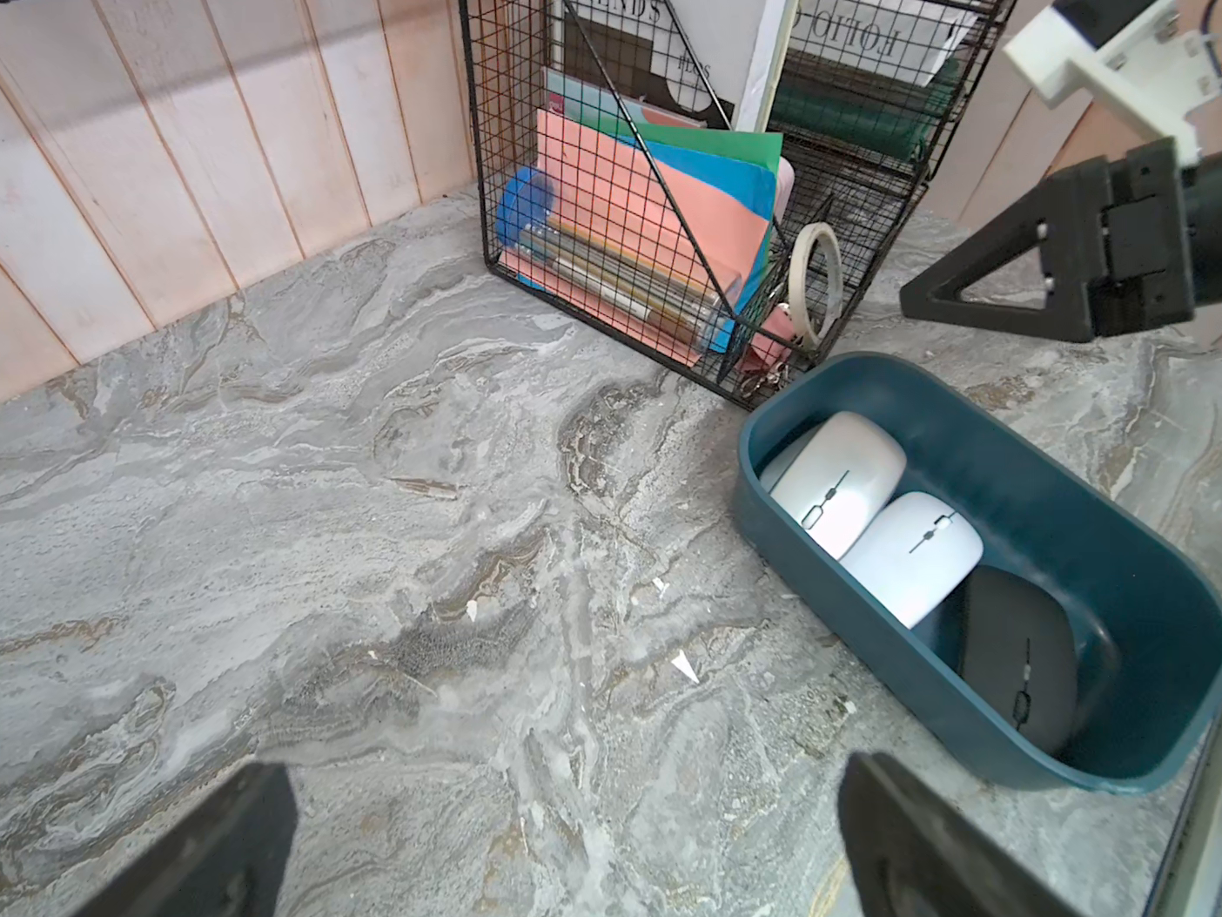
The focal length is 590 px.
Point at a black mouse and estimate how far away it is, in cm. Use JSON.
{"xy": [1018, 667], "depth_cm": 31.9}
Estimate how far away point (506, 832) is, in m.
0.292
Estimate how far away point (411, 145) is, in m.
0.593
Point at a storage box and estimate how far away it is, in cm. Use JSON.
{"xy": [1158, 645], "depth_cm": 32.4}
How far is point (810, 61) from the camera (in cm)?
48.7
